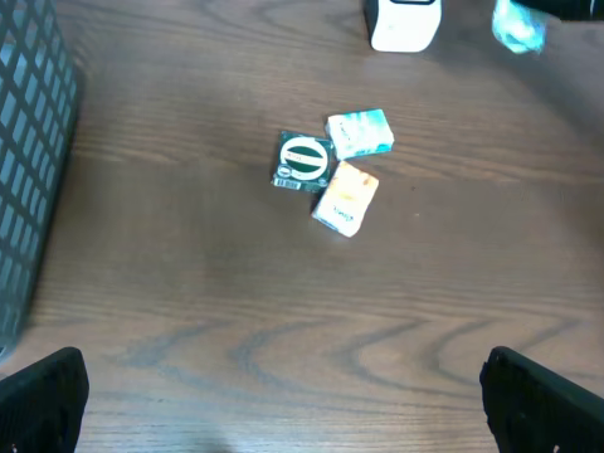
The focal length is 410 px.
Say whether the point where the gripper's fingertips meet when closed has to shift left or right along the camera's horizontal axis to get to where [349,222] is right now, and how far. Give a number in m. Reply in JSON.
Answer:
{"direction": "right", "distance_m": 0.057}

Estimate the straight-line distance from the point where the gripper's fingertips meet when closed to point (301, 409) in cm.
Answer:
34.9

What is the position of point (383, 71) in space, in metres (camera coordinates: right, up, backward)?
(0.112, 0.217, -0.577)

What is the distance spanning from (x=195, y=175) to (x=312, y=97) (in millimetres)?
189

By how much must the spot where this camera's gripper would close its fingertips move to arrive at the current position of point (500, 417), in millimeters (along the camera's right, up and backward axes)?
(49, -7, 5)

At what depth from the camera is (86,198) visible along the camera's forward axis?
1.445 feet

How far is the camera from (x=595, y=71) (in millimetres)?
652

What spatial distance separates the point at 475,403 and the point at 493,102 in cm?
40.5

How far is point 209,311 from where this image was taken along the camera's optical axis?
1.395ft

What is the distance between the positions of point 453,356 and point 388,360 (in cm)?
7.6

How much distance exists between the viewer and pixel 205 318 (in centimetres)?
42.2

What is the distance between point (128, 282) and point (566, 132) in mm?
618

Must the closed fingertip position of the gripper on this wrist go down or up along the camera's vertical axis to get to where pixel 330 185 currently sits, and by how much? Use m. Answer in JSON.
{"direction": "up", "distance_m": 0.080}

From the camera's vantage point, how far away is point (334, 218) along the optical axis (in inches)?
17.96

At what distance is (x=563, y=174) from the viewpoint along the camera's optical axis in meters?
0.57

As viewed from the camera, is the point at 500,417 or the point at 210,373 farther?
the point at 210,373

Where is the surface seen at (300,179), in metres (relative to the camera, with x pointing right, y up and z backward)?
(-0.003, 0.054, -0.472)

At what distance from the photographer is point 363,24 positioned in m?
0.60

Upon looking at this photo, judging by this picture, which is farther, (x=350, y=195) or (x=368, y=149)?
(x=368, y=149)

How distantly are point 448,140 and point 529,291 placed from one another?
0.21 metres

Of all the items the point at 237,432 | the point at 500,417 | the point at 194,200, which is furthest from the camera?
the point at 194,200

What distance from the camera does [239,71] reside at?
1.753 ft

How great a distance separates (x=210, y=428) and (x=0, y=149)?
30.3cm

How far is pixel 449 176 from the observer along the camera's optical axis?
53.6 cm

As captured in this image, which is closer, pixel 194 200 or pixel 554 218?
pixel 194 200

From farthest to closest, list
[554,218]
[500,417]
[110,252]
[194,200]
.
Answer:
[554,218]
[194,200]
[110,252]
[500,417]

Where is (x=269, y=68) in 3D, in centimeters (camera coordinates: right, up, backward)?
(-4.4, 21.1, -54.4)
